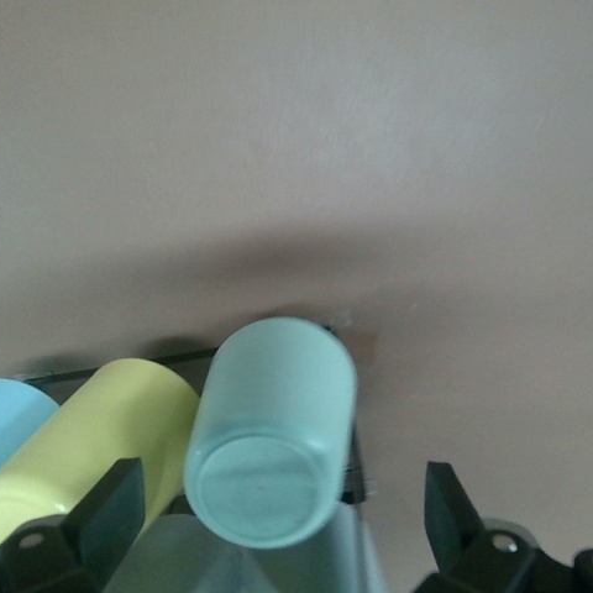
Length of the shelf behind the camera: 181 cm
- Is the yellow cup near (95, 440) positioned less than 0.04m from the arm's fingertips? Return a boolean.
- False
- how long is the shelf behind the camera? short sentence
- The shelf behind the camera is 181 cm long.
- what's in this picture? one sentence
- Several pastel plastic cups are stacked in a dark-edged holder against a plain pale surface, with black gripper fingers at the bottom of the frame.
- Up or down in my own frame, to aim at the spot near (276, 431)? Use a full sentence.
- From the wrist cam's viewpoint, getting the tool on the spot near (276, 431) means going up.
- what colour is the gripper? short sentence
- The gripper is black.
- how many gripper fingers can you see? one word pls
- Two
